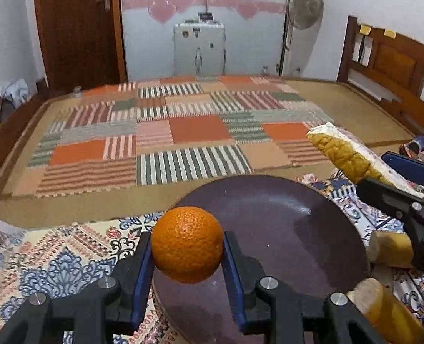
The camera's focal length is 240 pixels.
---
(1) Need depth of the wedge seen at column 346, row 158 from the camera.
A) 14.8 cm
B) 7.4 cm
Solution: A) 14.8 cm
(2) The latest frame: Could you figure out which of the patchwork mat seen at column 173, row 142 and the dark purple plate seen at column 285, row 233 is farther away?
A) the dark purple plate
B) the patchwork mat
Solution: B) the patchwork mat
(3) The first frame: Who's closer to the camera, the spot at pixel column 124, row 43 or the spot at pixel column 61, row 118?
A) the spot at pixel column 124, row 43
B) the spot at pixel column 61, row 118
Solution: B) the spot at pixel column 61, row 118
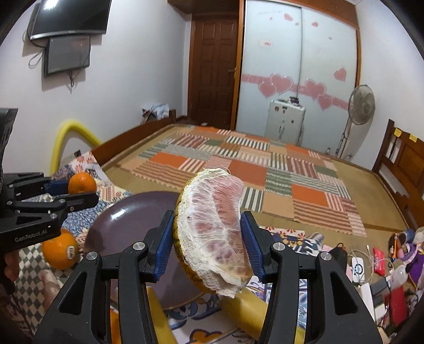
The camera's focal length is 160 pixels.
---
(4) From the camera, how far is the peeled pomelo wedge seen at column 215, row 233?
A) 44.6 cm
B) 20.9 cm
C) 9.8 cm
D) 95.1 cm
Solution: C) 9.8 cm
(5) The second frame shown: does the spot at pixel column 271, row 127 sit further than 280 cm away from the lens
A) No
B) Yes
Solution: A) No
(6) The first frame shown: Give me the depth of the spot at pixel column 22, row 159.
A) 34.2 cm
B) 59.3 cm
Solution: B) 59.3 cm
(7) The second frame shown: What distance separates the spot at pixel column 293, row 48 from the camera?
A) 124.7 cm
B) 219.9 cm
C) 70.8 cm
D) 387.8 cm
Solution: A) 124.7 cm
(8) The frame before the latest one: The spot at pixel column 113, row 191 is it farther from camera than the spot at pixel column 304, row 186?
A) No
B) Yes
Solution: B) Yes
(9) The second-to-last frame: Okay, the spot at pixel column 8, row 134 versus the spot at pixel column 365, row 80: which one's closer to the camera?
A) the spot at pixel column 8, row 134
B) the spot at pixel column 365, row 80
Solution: A) the spot at pixel column 8, row 134
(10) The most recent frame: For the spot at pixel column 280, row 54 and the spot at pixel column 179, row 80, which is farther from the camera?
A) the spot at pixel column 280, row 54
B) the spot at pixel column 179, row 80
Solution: B) the spot at pixel column 179, row 80
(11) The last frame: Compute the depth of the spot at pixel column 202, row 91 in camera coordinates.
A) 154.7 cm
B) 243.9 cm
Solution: B) 243.9 cm
